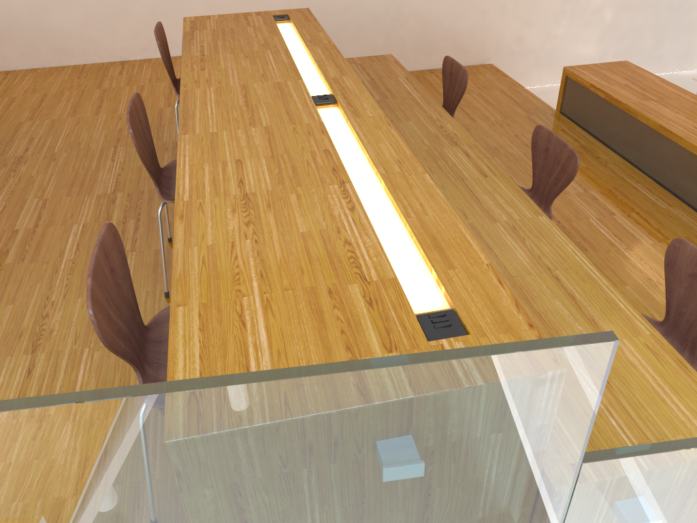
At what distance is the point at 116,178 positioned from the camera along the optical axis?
10.6 feet

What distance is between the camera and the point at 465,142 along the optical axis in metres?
2.78

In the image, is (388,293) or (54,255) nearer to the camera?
(388,293)

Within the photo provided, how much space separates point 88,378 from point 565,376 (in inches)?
62.9

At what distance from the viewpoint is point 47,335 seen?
219cm

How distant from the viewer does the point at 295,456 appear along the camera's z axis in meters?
1.04

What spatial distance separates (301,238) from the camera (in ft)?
5.14

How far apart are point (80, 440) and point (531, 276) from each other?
4.67 ft

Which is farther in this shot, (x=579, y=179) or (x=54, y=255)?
(x=579, y=179)

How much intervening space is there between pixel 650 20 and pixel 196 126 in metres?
5.30

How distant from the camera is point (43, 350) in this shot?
2130mm

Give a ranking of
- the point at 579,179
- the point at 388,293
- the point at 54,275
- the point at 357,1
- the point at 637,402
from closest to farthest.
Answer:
the point at 388,293 < the point at 637,402 < the point at 54,275 < the point at 579,179 < the point at 357,1

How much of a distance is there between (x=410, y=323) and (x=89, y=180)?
2510 millimetres

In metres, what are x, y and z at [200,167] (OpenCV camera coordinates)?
(-0.47, -0.30, 1.92)

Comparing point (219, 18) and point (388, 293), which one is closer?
point (388, 293)

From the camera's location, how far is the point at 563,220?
3348mm

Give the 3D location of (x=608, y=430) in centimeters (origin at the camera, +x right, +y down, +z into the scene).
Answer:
(61, 40, 142)

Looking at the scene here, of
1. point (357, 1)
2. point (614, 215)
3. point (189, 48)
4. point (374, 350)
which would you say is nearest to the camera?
point (374, 350)

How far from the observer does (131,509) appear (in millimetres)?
1059

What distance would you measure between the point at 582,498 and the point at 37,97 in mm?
4408

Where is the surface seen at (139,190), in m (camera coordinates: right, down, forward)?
(-1.08, -0.37, 3.10)

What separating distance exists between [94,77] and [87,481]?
4319mm

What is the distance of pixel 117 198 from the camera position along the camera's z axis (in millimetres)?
3036
